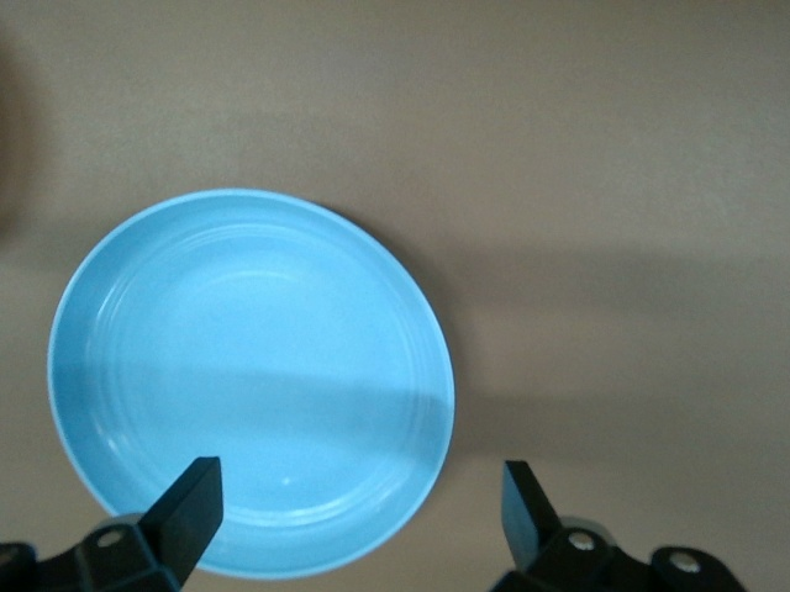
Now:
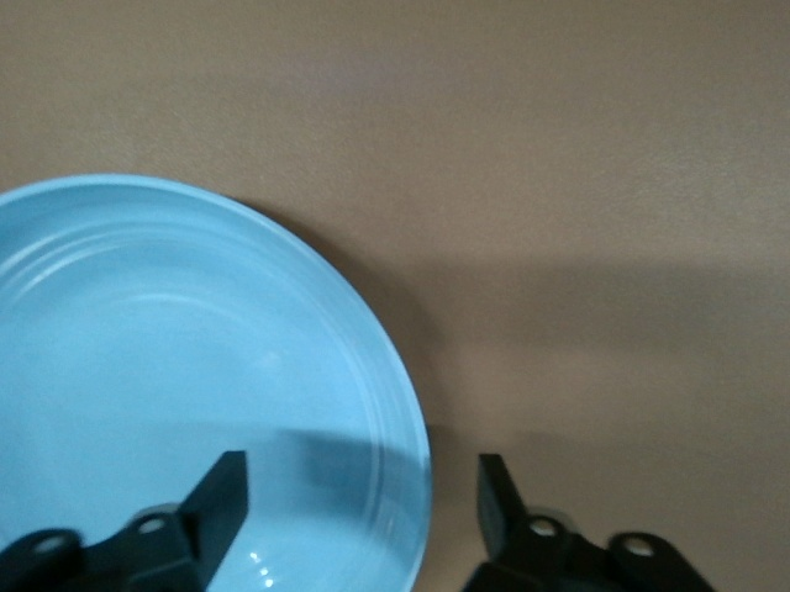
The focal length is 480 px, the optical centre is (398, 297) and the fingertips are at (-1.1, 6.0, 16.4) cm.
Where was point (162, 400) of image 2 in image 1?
[254, 352]
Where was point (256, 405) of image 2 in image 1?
[325, 356]
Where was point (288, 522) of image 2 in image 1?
[339, 449]
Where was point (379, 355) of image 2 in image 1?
[420, 318]
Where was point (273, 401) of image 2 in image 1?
[338, 353]
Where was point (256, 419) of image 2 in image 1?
[324, 368]
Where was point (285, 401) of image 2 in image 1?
[348, 352]
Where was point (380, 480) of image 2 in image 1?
[414, 413]
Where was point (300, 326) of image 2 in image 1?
[360, 295]
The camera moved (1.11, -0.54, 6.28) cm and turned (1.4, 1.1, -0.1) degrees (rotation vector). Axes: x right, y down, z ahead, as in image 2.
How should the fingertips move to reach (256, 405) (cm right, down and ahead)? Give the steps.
Match in image 1: (325, 356)
Lens distortion: small
Without the rotation = (325, 356) rotated by (-1.4, -1.1, 0.1) degrees = (315, 368)
Parallax in x = 315 - 256 = 59 px
Pixels from centre = 315 - 398 = -83 px
Depth = (focal length * move right - pixels from centre * move ahead) / parallax = (480 * 1.11 - (-83) * 6.28) / 59 = (532.8 - (-521.24)) / 59 = 1054.04 / 59 = 17.9 cm
Right of the camera = (x - centre x) * depth / focal length = (256 - 398) * 17.9 / 480 = -5.3 cm
Down from the camera = (y - centre y) * depth / focal length = (405 - 297) * 17.9 / 480 = 4.0 cm
Offset = (right, down, depth) - fingertips = (-5.3, 4.0, 17.9) - (-1.1, 6.0, 16.4) = (-4.2, -2.0, 1.5) cm
Is that point where the fingertips would close? no
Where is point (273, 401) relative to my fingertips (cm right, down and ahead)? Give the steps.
Match in image 1: (338, 353)
Lens distortion: small
Without the rotation = (338, 353) rotated by (-1.4, -1.1, 0.1) degrees = (328, 365)
Parallax in x = 328 - 273 = 55 px
Pixels from centre = 328 - 398 = -70 px
Depth = (focal length * move right - pixels from centre * move ahead) / parallax = (480 * 1.11 - (-70) * 6.28) / 55 = (532.8 - (-439.6)) / 55 = 972.4 / 55 = 17.7 cm
Right of the camera = (x - centre x) * depth / focal length = (273 - 398) * 17.7 / 480 = -4.6 cm
Down from the camera = (y - centre y) * depth / focal length = (401 - 297) * 17.7 / 480 = 3.8 cm
Offset = (right, down, depth) - fingertips = (-4.6, 3.8, 17.7) - (-1.1, 6.0, 16.4) = (-3.5, -2.2, 1.3) cm
Is that point where the fingertips would close? no
